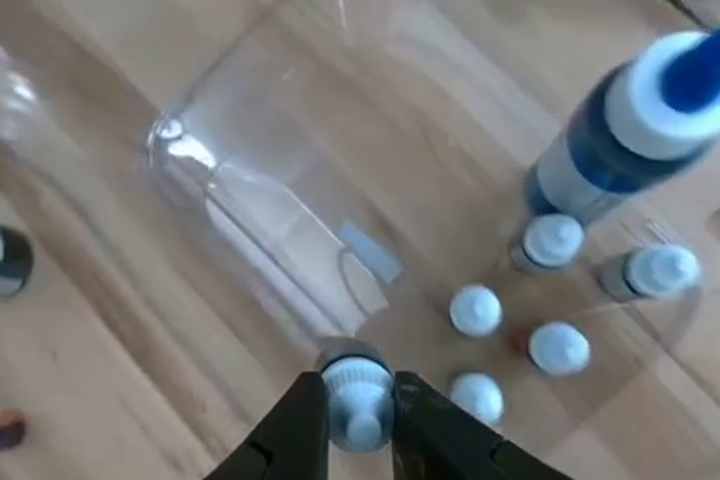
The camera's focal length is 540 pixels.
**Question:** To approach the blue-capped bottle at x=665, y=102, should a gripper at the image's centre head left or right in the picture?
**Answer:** right

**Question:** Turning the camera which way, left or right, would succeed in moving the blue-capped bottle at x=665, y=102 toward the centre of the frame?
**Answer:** right

